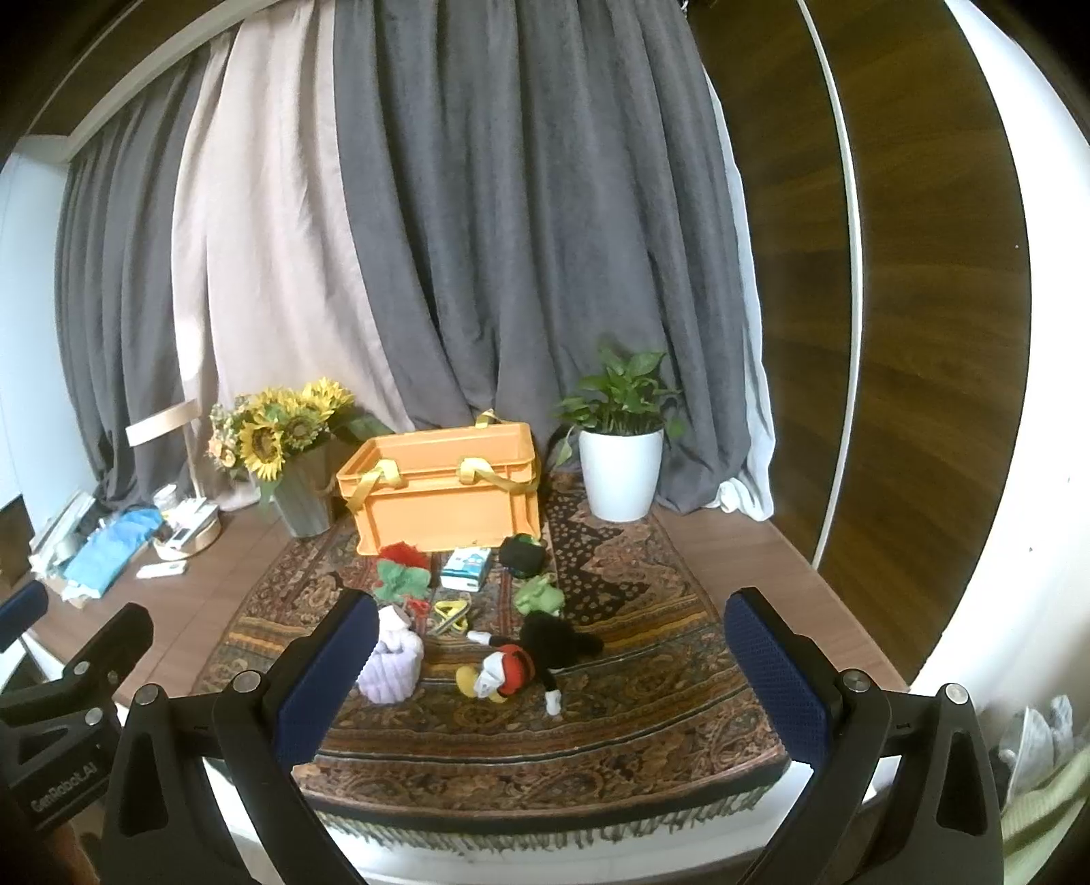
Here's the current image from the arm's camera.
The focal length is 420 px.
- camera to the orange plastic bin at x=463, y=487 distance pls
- About 58.1 cm from the camera.
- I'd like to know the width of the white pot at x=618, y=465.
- Best guess: 12.2 cm.
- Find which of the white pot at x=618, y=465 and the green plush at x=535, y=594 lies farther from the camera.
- The white pot.
